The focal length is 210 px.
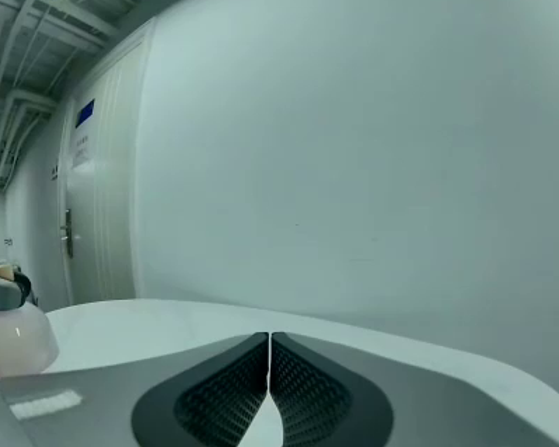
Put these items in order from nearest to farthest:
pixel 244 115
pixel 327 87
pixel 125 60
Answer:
1. pixel 327 87
2. pixel 244 115
3. pixel 125 60

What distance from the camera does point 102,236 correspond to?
871 mm

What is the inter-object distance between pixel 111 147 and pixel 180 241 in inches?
25.83

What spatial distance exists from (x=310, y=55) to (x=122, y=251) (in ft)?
3.366

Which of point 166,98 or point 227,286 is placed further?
point 166,98

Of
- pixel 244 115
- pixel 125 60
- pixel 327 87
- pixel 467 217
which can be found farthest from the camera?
pixel 125 60

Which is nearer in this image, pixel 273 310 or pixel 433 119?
pixel 433 119

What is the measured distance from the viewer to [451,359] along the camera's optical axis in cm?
30.6

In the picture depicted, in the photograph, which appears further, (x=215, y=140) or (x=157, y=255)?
(x=157, y=255)

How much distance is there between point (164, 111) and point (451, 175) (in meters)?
0.920

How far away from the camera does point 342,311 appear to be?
0.503m

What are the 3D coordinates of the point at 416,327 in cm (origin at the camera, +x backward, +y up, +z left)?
(-43.9, -25.3, -34.3)

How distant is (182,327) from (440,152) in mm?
754

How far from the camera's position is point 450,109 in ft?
1.303

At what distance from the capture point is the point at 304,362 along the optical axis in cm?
7.1

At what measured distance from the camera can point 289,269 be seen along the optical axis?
0.548m

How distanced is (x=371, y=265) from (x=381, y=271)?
27mm

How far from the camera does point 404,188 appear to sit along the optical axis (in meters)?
0.448

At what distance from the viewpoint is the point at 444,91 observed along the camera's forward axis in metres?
0.397

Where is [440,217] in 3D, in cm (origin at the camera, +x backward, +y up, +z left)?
(-42.1, 1.6, -37.0)

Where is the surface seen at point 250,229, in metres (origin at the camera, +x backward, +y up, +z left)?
(-0.582, -0.015, 0.082)

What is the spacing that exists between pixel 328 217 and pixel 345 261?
0.114 metres

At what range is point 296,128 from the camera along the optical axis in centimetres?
52.6
